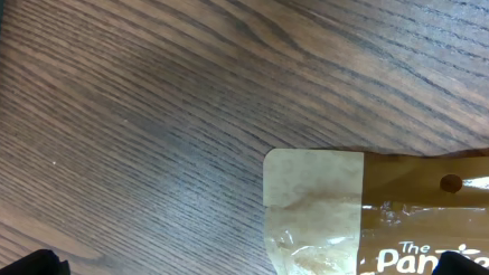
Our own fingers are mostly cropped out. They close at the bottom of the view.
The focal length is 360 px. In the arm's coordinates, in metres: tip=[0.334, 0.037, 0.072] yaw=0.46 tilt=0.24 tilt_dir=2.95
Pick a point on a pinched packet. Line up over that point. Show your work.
Pinched packet: pixel (368, 211)
Going straight down, the gripper lands at: (267, 165)
Error right in the image ≈ 0.045 m
Error up in the image ≈ -0.011 m
Image right, in the arm's axes = (cos(yaw), sin(yaw)) = (cos(0.46), sin(0.46)) = (0.896, 0.444)
Image up, in the arm's axes = (-sin(yaw), cos(yaw)) = (-0.444, 0.896)
Move = error right × image right + error up × image up = 0.045 × (0.896, 0.444) + (-0.011) × (-0.444, 0.896) = (0.045, 0.010) m
New position = tip + move = (0.334, 0.037) + (0.045, 0.010) = (0.379, 0.047) m
Distance to move = √(0.045² + 0.010²) = 0.046 m
Lined up before the move (within 0.02 m)? 0.046 ≥ 0.02, so no
